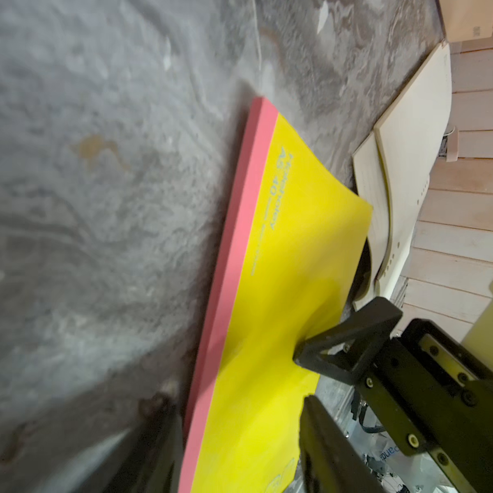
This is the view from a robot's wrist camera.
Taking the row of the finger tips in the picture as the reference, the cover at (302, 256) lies above it.
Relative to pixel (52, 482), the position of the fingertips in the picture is higher.
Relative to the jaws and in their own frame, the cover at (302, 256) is 0.031 m right, 0.023 m up and 0.062 m forward.
